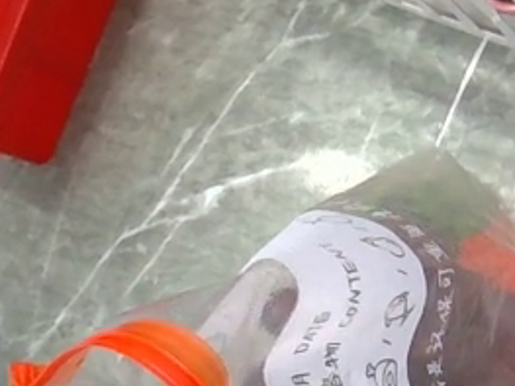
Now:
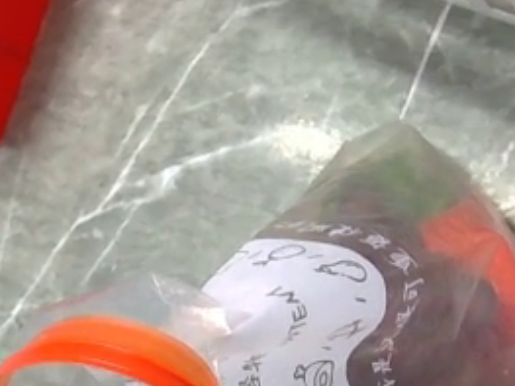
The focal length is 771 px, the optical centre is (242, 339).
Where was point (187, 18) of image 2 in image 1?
[234, 48]
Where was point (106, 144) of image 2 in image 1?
[153, 163]
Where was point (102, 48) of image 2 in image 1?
[153, 74]
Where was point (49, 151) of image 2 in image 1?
[98, 170]
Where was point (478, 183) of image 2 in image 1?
[509, 207]
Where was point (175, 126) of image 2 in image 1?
[219, 148]
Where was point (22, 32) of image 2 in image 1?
[77, 57]
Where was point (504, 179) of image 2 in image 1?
out of view
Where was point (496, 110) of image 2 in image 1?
out of view
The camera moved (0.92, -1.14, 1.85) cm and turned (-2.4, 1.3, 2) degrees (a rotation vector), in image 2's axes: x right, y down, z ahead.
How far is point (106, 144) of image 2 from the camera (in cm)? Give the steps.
In image 1: (153, 163)
Lens distortion: small
Corrected for the turn = (153, 163) rotated by (2.4, -1.3, -2) degrees = (127, 132)
Shift in x = 127 - 106 = 21 px
Pixels from centre = 127 - 242 = -115 px
Depth = (focal length · move right - pixels from centre · move ahead) / shift = (771 · 0.92 - (-115) · 1.85) / 21 = (709.32 - (-212.75)) / 21 = 922.07 / 21 = 43.9 cm
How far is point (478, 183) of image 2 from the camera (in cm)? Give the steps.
In image 1: (509, 207)
Lens distortion: small
Corrected for the turn = (509, 207) rotated by (2.4, -1.3, -2) degrees = (486, 166)
Shift in y = 166 - 183 = -17 px
Pixels from centre = 166 - 339 = -173 px
Depth = (focal length · move down - pixels from centre · move ahead) / shift = (771 · (-1.14) - (-173) · 1.85) / (-17) = (-878.94 - (-320.05)) / (-17) = -558.89 / (-17) = 32.9 cm
